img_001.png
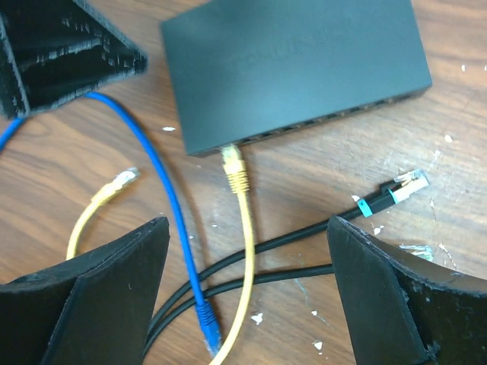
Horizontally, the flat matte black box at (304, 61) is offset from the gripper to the right.
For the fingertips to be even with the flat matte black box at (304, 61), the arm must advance 3.9 in.
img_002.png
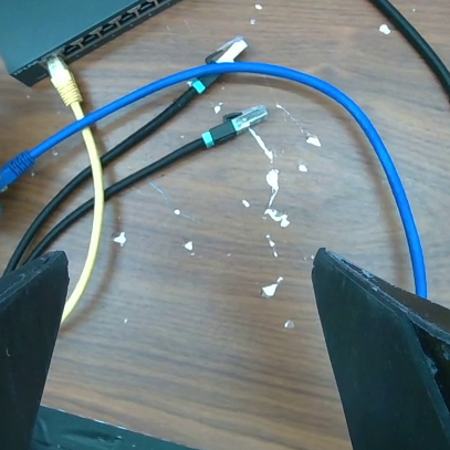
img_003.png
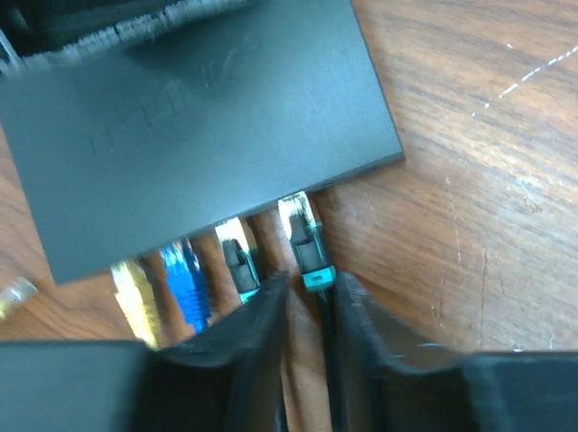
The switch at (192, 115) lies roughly 3.0 in from the fingertips.
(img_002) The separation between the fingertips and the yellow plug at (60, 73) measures 7.7 in.
